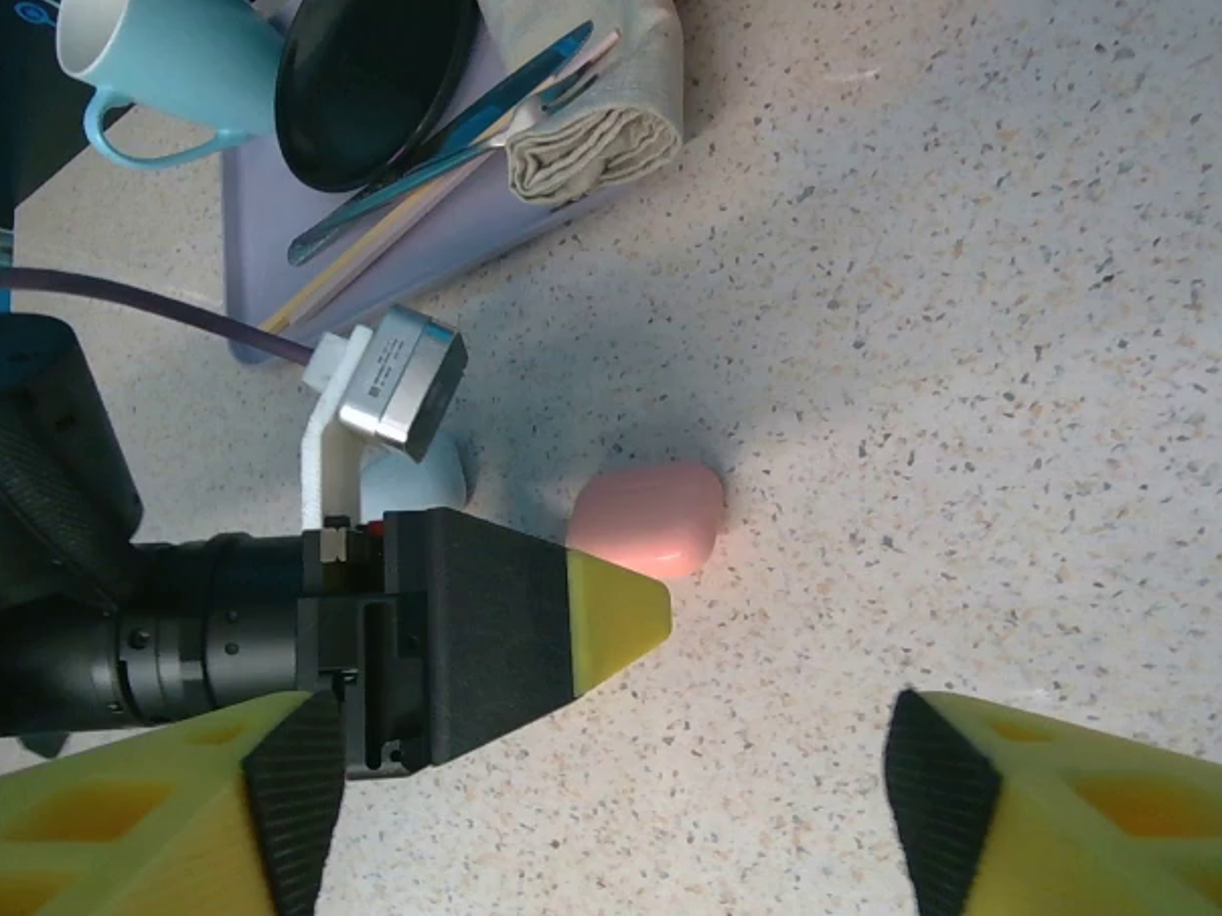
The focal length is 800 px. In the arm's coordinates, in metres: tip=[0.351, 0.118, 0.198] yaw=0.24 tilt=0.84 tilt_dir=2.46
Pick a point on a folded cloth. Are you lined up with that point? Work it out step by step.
Folded cloth: at (588, 96)
Where the gripper would land if lowered straight down: (944, 633)
Error right in the picture ≈ -0.093 m
Error up in the picture ≈ 0.188 m
Picture right, in the arm's axes = (cos(yaw), sin(yaw)) = (cos(0.24), sin(0.24)) = (0.971, 0.238)
Picture up, in the arm's axes = (-sin(yaw), cos(yaw)) = (-0.238, 0.971)
Move = error right × picture right + error up × picture up = -0.093 × (0.971, 0.238) + 0.188 × (-0.238, 0.971) = (-0.135, 0.160) m
Goal = tip + move = (0.351, 0.118) + (-0.135, 0.160) = (0.216, 0.278) m
Length of the move = √((-0.135)² + 0.160²) = 0.209 m
Lined up (within 0.02 m)? 0.209 ≥ 0.02, so no
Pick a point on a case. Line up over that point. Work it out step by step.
Case: at (649, 517)
Where the gripper would land if lowered straight down: (944, 633)
Error right in the picture ≈ -0.088 m
Error up in the picture ≈ 0.039 m
Picture right, in the arm's axes = (cos(yaw), sin(yaw)) = (cos(0.24), sin(0.24)) = (0.971, 0.238)
Picture up, in the arm's axes = (-sin(yaw), cos(yaw)) = (-0.238, 0.971)
Move = error right × picture right + error up × picture up = -0.088 × (0.971, 0.238) + 0.039 × (-0.238, 0.971) = (-0.095, 0.017) m
Goal = tip + move = (0.351, 0.118) + (-0.095, 0.017) = (0.256, 0.135) m
Length of the move = √((-0.095)² + 0.017²) = 0.097 m
Lined up before the move (within 0.02 m)? 0.097 ≥ 0.02, so no
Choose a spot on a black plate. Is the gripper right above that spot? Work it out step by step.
Black plate: at (377, 55)
Where the gripper would land if lowered straight down: (944, 633)
Error right in the picture ≈ -0.252 m
Error up in the picture ≈ 0.290 m
Picture right, in the arm's axes = (cos(yaw), sin(yaw)) = (cos(0.24), sin(0.24)) = (0.971, 0.238)
Picture up, in the arm's axes = (-sin(yaw), cos(yaw)) = (-0.238, 0.971)
Move = error right × picture right + error up × picture up = -0.252 × (0.971, 0.238) + 0.290 × (-0.238, 0.971) = (-0.314, 0.222) m
Goal = tip + move = (0.351, 0.118) + (-0.314, 0.222) = (0.037, 0.340) m
Length of the move = √((-0.314)² + 0.222²) = 0.385 m
Lined up (within 0.02 m)? 0.385 ≥ 0.02, so no
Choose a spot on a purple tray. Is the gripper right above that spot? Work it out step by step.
Purple tray: at (481, 223)
Where the gripper would land if lowered straight down: (944, 633)
Error right in the picture ≈ -0.189 m
Error up in the picture ≈ 0.183 m
Picture right, in the arm's axes = (cos(yaw), sin(yaw)) = (cos(0.24), sin(0.24)) = (0.971, 0.238)
Picture up, in the arm's axes = (-sin(yaw), cos(yaw)) = (-0.238, 0.971)
Move = error right × picture right + error up × picture up = -0.189 × (0.971, 0.238) + 0.183 × (-0.238, 0.971) = (-0.227, 0.133) m
Goal = tip + move = (0.351, 0.118) + (-0.227, 0.133) = (0.124, 0.251) m
Length of the move = √((-0.227)² + 0.133²) = 0.263 m
Lined up (within 0.02 m)? 0.263 ≥ 0.02, so no
